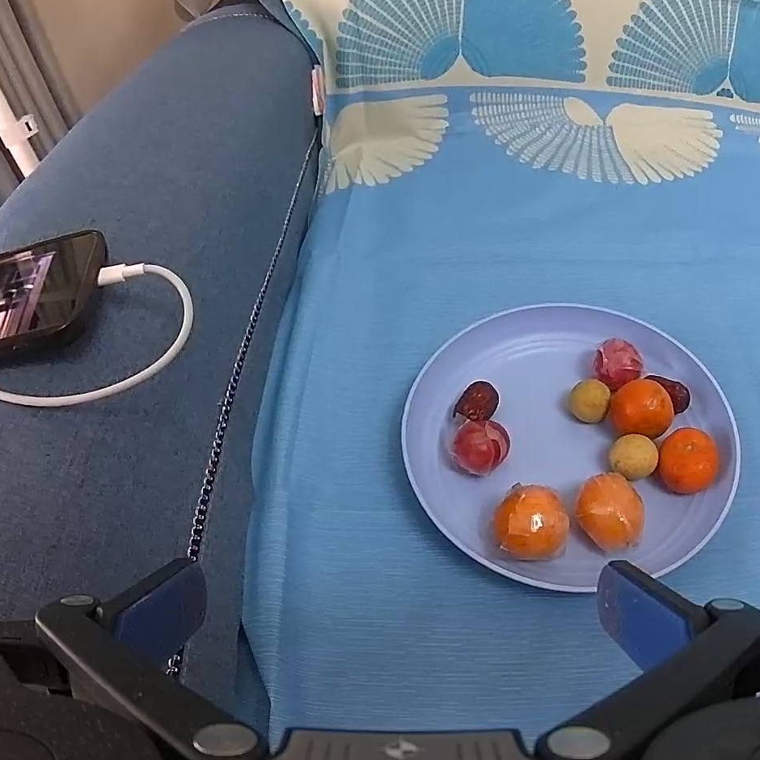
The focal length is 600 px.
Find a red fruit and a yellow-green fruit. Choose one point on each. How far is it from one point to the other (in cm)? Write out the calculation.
Red fruit: pixel (479, 446), depth: about 33.2 cm
Yellow-green fruit: pixel (631, 458), depth: about 32.4 cm
Offset across the image: about 8.8 cm
Depth offset = 33.2 - 32.4 = 0.8 cm
Straight-line distance = sqrt(offset across the image^2 + depth offset^2) = sqrt(8.8^2 + 0.8^2) = 8.8 cm
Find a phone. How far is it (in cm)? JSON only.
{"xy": [20, 301], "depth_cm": 23.7}
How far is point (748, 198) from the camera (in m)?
0.481
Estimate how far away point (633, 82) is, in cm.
55.4
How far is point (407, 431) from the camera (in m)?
0.347
